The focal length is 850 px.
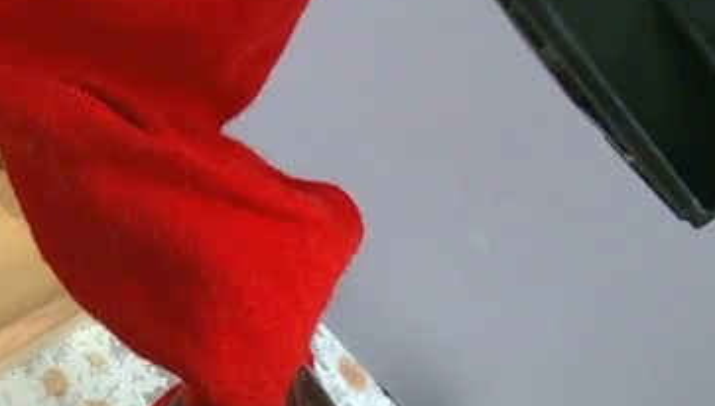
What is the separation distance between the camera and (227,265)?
113mm

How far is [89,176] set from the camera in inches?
4.59

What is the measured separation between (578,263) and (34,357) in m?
0.528

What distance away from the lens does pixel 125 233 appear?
11.5 cm

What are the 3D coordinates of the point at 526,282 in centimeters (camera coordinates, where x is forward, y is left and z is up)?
(86.5, -16.6, -8.1)

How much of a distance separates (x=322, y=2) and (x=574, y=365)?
17.40 inches

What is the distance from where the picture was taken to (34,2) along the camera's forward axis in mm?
126

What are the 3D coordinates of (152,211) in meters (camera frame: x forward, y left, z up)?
(0.114, 0.028, -0.001)

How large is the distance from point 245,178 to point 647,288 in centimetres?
78.0

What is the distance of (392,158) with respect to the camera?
2.854 ft

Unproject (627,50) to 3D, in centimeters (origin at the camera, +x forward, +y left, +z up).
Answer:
(20.0, -6.0, 3.4)

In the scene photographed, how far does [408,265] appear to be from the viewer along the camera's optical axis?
89.1 centimetres

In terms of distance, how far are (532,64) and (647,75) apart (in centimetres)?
62.9

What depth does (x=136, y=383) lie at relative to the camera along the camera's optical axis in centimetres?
60.0

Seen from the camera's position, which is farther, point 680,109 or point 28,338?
point 28,338

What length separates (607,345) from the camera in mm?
858

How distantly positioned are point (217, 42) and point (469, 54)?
0.720 metres

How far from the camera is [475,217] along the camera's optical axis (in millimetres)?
863

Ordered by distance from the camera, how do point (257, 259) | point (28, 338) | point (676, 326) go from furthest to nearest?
1. point (676, 326)
2. point (28, 338)
3. point (257, 259)

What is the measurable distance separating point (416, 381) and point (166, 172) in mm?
833

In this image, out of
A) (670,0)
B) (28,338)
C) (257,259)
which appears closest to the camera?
(257,259)

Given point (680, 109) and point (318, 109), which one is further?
point (318, 109)

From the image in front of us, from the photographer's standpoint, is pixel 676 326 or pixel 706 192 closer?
pixel 706 192
